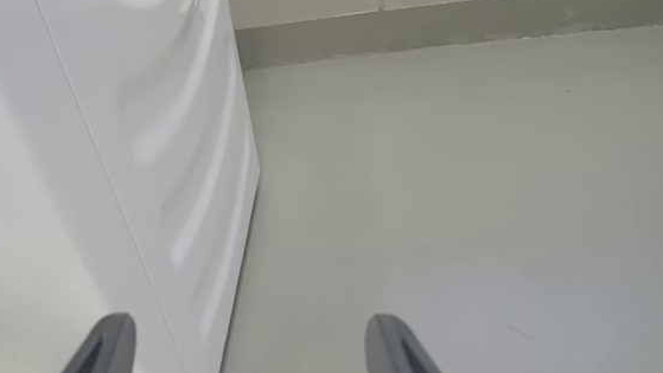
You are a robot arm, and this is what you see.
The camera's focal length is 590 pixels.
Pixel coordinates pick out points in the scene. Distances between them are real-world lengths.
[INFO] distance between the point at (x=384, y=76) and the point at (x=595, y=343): 51.1 centimeters
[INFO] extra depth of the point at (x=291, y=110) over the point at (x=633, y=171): 17.9 centimeters
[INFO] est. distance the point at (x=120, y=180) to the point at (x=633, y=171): 56.5 centimeters
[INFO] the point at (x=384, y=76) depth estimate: 90.5 centimeters
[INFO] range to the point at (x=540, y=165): 70.4 centimeters
